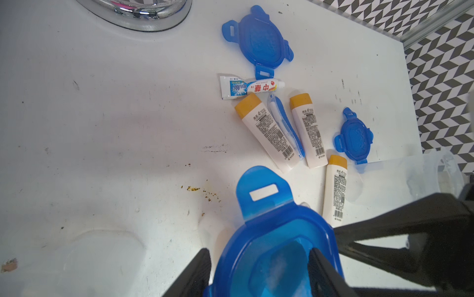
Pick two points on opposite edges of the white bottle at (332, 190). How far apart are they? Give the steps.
Physical size ≈ 3.6 cm
Edge pixels: (324, 190), (345, 192)
Size in pixels = √((345 − 324)² + (192 − 190)²) = 21 px
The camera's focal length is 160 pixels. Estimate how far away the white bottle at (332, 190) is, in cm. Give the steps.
Depth = focal length × physical size / size in pixels = 160 × 3.6 / 21 = 27.4 cm
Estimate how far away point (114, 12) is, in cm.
18.6
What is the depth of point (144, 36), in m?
0.21
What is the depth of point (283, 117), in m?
0.27
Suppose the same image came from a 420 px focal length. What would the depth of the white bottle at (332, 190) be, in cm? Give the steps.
Depth = focal length × physical size / size in pixels = 420 × 3.6 / 21 = 72.0 cm
